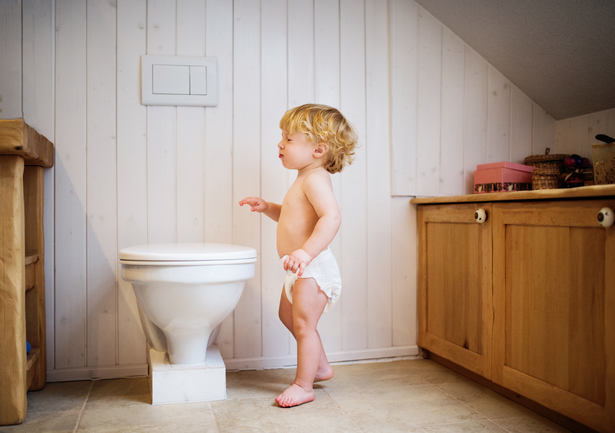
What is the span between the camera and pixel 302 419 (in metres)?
1.27

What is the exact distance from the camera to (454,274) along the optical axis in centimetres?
165

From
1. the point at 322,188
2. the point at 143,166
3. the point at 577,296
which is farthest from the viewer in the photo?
the point at 143,166

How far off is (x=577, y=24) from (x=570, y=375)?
110cm

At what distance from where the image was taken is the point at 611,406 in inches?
41.0

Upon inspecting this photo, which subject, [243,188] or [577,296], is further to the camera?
[243,188]

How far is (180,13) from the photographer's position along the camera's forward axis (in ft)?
5.58

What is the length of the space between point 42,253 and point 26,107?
1.66 feet

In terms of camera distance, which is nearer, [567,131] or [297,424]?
[297,424]

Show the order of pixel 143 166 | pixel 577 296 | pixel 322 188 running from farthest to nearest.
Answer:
pixel 143 166 > pixel 322 188 > pixel 577 296

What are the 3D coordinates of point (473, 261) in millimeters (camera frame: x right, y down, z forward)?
(550, 149, 1546)

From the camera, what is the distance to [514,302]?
1.35m

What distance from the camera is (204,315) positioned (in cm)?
132

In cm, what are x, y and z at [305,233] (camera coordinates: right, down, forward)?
(-1, 5, 145)

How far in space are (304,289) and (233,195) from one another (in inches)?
20.6

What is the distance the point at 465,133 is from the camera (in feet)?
6.32

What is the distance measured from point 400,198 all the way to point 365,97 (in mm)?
429

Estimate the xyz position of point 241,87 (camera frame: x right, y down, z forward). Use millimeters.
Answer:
(-247, -482, 1748)

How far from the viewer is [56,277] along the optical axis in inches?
64.1

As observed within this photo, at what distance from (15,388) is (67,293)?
0.45 meters

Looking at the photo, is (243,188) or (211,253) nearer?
(211,253)

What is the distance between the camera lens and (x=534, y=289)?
127 cm

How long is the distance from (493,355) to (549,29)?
111 centimetres
